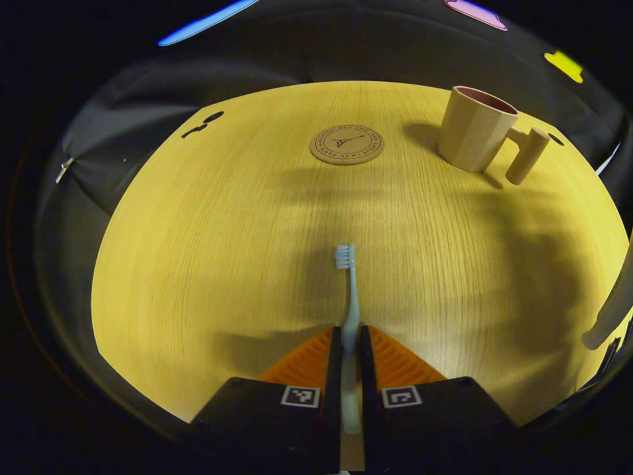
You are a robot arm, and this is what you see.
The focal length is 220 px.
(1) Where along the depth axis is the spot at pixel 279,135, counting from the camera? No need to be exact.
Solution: 0.28 meters.
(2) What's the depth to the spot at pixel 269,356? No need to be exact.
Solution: 0.14 meters.
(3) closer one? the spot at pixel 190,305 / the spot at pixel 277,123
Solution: The spot at pixel 190,305.
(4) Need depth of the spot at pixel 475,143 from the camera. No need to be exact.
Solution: 0.15 meters.
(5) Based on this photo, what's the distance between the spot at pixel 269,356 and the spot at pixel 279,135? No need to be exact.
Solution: 0.31 meters.
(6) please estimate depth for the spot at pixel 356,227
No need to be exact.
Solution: 0.18 meters.
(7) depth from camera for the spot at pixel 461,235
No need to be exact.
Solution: 0.16 meters.
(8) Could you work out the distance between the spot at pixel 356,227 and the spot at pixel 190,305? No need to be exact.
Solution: 0.19 meters.
